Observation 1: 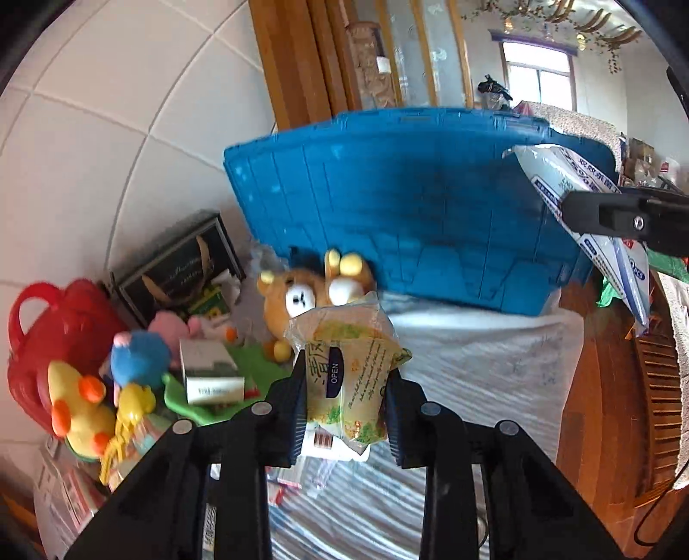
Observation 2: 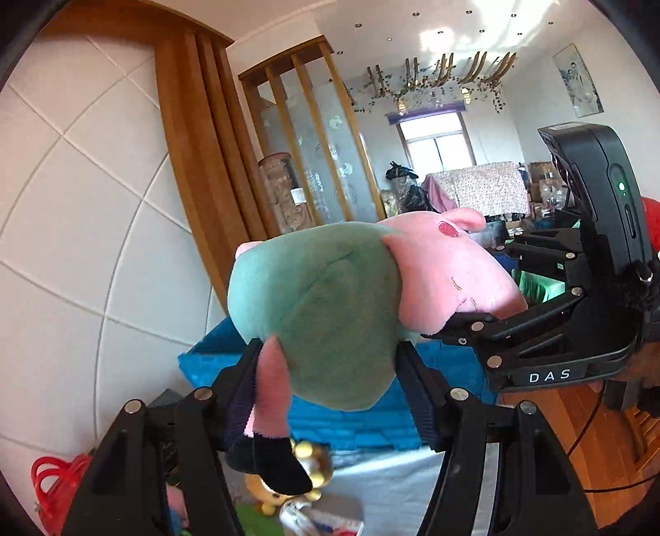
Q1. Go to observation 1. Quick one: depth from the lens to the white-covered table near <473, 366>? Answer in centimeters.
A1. Roughly 33.1 centimetres from the viewpoint.

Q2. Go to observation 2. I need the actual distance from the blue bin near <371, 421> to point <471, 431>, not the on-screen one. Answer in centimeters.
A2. Estimated: 32.0 centimetres.

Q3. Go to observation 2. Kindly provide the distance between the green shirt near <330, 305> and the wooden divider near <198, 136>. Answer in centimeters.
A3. I'd say 103.5 centimetres.

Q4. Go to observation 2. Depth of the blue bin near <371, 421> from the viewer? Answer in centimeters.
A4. Estimated at 32.9 centimetres.

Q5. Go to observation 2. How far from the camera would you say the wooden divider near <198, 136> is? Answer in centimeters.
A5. Close to 79.5 centimetres.

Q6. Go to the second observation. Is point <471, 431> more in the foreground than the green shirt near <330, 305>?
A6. yes

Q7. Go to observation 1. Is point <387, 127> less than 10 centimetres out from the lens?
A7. no

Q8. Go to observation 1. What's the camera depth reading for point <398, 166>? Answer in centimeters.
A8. Maybe 26.6 centimetres.

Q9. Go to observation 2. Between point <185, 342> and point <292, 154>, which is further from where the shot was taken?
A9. Looks like point <292, 154>.

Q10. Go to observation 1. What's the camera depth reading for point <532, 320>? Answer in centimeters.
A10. I'd say 34.3 centimetres.

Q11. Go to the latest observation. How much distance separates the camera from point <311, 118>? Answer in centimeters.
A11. I'd say 143.4 centimetres.

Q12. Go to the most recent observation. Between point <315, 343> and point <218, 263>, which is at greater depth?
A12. Point <218, 263>, it's more distant.

